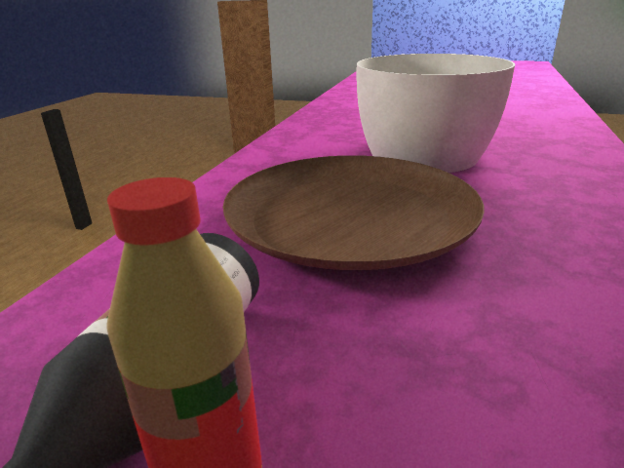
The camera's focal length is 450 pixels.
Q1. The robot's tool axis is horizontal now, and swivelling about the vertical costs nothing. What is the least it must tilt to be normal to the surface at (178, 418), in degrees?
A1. 0

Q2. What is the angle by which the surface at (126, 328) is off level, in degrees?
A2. 68

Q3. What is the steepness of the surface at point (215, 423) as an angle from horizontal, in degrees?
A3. 90

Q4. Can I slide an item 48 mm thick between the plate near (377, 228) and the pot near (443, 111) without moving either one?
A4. no

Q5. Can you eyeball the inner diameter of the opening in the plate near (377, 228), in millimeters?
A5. 277

